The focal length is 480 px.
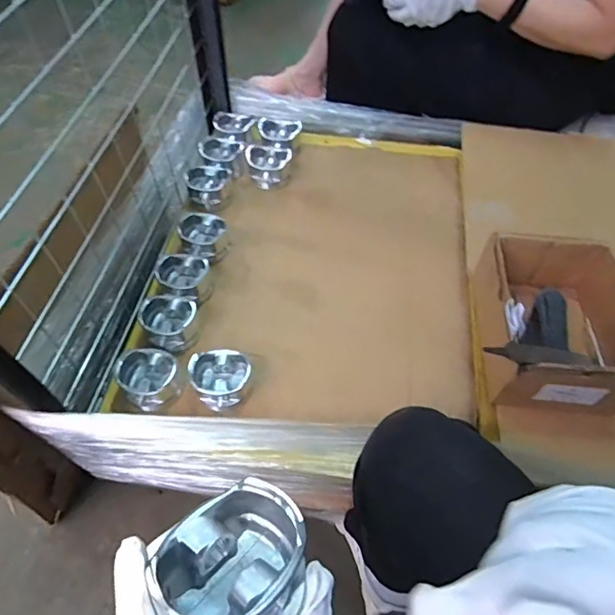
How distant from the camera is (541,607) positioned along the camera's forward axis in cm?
14.5

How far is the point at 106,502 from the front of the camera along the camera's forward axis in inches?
31.37

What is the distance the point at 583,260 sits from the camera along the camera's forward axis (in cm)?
62.2

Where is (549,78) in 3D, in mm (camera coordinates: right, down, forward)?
(503, -475, 996)

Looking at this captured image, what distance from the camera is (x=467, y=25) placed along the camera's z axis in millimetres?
953

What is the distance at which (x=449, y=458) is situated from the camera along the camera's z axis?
0.364 metres

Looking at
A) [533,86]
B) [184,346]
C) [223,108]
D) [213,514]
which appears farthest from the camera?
[533,86]

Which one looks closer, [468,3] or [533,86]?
[468,3]

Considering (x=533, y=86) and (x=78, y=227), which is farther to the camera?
(x=533, y=86)

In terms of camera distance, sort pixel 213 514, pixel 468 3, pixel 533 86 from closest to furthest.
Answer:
1. pixel 213 514
2. pixel 468 3
3. pixel 533 86

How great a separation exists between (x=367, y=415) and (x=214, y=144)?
554 mm

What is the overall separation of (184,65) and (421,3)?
1.308 feet

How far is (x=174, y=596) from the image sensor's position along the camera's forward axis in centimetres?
24.3

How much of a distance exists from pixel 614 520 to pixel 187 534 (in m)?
0.190

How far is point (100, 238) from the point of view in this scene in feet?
1.967

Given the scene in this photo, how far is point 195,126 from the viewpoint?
873mm

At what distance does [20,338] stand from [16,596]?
0.499 meters

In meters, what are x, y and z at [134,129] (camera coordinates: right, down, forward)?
(-0.230, -0.237, 0.640)

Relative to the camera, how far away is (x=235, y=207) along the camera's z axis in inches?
32.40

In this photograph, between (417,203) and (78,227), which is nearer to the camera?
(78,227)

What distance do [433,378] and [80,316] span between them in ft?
1.501

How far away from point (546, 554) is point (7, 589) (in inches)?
33.40

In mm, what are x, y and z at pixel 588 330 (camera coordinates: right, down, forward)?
(354, 29, 604)
